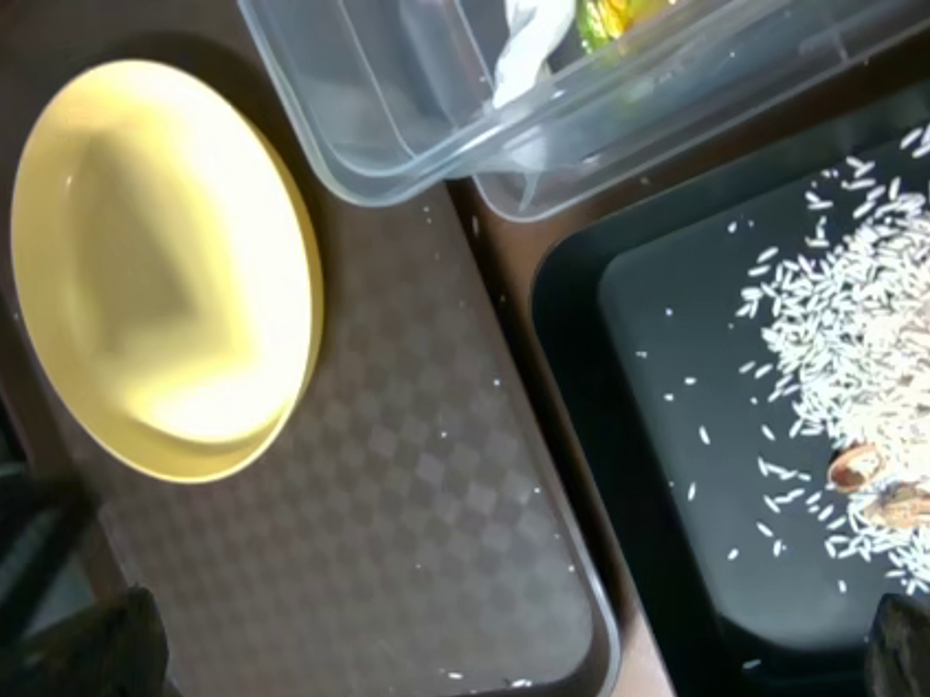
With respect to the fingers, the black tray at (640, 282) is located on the right.
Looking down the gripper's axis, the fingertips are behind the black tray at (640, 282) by 6.5 in.
